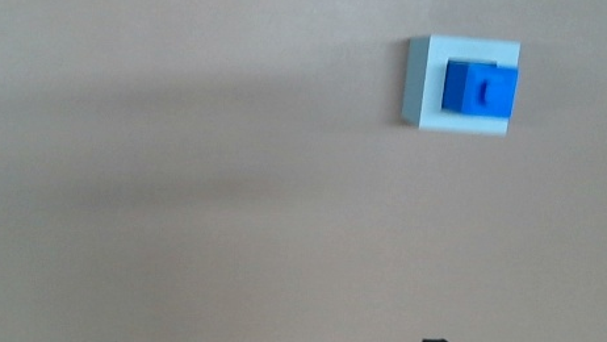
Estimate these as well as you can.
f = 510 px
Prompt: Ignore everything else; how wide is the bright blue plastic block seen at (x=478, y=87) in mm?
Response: ~45 mm

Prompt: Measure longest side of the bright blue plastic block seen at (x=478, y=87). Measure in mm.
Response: ~66 mm

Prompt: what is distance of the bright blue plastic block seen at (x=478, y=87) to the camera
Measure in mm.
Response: ~450 mm

